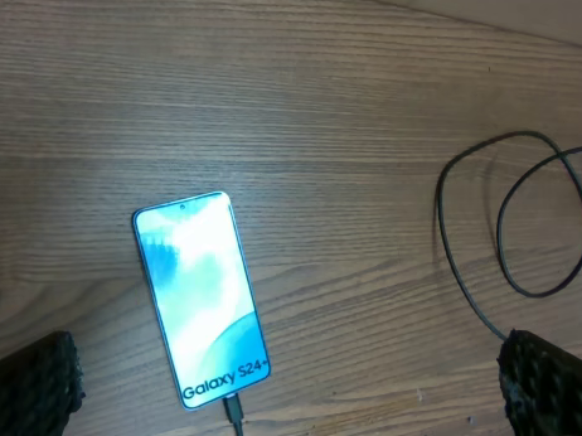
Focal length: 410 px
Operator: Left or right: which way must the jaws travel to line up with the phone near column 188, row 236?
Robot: left
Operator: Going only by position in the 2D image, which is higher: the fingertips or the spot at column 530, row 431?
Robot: the fingertips
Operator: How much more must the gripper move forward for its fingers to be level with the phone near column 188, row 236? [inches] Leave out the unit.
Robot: 8.0
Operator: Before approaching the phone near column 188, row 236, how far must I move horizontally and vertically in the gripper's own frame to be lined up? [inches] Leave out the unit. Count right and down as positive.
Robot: (-2.7, 3.3)
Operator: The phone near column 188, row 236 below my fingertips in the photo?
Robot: no
